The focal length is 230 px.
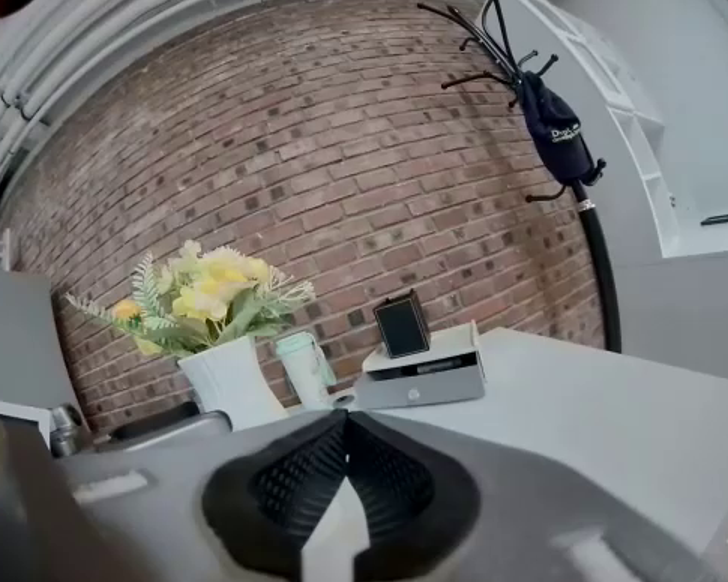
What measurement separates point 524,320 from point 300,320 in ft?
2.33

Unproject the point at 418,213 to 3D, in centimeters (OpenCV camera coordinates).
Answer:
(15.9, -22.6, 64.6)

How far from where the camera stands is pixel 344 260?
620 mm

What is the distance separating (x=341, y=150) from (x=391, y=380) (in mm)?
641

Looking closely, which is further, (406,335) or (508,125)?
(508,125)

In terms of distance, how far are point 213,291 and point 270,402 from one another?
0.12m

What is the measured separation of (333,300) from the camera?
61.5cm

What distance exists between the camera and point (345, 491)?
0.803ft

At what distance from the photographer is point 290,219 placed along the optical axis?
60.6 centimetres

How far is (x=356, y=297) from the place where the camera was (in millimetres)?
621

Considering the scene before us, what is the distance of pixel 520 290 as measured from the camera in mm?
677

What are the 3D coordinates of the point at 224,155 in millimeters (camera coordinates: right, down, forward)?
(-431, -439, 584)

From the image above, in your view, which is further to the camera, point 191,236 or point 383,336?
point 191,236

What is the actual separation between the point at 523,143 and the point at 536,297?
0.58 metres

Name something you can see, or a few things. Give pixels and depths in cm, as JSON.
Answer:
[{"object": "vase", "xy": [231, 380], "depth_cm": 17.2}]

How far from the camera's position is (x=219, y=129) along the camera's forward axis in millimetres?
583

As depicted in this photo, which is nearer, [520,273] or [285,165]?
[285,165]

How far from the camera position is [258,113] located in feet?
1.97
